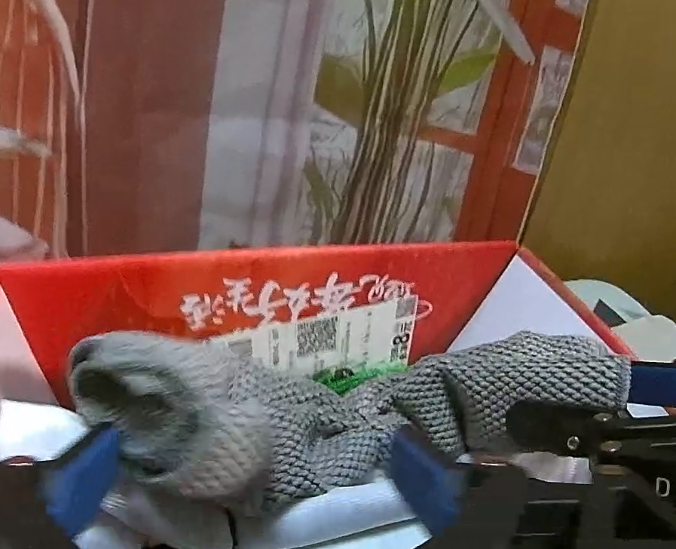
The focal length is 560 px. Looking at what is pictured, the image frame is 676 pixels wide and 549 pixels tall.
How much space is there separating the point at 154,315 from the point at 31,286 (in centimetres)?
6.3

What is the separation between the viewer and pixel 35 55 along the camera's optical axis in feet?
1.231

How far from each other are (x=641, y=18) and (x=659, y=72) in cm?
6.5

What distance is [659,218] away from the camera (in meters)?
0.636

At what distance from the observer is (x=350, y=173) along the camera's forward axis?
0.558m

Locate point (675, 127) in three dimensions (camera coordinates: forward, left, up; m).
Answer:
(0.577, -0.413, 0.177)

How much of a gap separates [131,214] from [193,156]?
8.0cm

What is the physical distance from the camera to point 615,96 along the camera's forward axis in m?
0.584

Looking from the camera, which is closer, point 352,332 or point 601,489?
point 601,489

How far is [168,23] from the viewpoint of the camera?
0.408m

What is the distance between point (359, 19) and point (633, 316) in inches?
17.00

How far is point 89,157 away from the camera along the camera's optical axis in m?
0.447

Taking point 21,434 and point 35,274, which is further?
point 35,274

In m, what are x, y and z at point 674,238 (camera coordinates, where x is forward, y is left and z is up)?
(0.640, -0.442, 0.050)

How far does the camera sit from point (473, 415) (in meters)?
0.227

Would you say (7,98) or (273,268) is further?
(7,98)

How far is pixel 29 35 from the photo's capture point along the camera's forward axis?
14.31 inches
